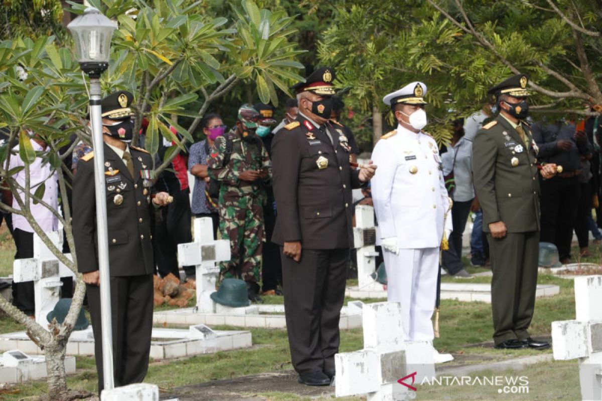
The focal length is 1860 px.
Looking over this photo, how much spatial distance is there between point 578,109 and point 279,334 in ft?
13.0

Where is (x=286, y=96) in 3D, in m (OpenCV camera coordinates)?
(-0.32, -2.29, 41.19)

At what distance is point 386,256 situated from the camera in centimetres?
1549

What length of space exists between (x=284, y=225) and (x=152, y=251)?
4.41ft

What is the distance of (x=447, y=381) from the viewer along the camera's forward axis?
1323 cm

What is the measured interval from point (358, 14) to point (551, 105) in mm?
1907

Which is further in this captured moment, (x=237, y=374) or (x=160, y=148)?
(x=160, y=148)

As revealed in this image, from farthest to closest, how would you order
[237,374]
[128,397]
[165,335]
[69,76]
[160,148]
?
[160,148]
[165,335]
[237,374]
[69,76]
[128,397]

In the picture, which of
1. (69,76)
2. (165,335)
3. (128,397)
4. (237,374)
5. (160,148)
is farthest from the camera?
(160,148)

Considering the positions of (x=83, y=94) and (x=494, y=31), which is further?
(x=494, y=31)

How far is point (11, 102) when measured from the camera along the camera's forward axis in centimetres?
1234

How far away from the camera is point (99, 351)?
1269 cm

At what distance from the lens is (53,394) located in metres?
13.1

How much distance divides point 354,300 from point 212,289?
7.84ft

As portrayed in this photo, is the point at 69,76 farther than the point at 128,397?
Yes

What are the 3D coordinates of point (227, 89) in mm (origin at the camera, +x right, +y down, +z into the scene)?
(-563, -845, 14167)

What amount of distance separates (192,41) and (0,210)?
511 centimetres

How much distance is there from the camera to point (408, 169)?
1516 cm

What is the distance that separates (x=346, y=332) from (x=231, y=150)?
3.74m

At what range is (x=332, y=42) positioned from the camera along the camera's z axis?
56.9ft

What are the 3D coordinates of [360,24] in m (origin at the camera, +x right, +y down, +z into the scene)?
(0.54, -1.59, 16.78)

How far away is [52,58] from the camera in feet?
42.7

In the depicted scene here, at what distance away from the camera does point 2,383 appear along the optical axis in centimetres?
1481
